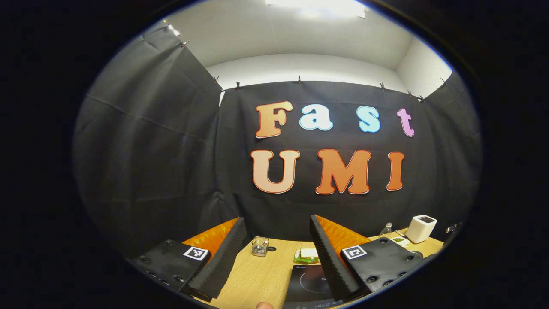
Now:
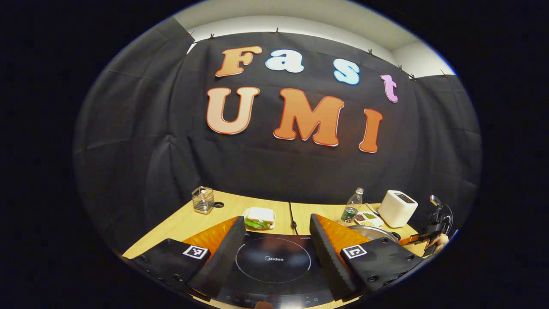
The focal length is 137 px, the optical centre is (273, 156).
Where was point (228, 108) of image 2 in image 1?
[273, 170]
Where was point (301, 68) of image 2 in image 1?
[330, 124]
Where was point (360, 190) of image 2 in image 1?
[389, 224]
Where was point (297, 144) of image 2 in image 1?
[336, 196]
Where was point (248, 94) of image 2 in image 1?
[290, 157]
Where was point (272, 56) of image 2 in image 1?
[303, 113]
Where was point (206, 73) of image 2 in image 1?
[243, 130]
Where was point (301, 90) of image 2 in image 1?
[335, 149]
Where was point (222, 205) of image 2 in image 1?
[274, 249]
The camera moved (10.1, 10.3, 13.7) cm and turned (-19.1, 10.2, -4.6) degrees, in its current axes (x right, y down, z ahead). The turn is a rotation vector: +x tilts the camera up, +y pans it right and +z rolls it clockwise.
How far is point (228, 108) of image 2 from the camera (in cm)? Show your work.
Same point in image 1: (273, 170)
Lens distortion: too large to triangulate
Depth by eye ≈ 67.7 cm
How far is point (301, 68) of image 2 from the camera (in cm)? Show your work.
Same point in image 1: (330, 124)
Lens distortion: too large to triangulate
Depth by eye ≈ 60.1 cm
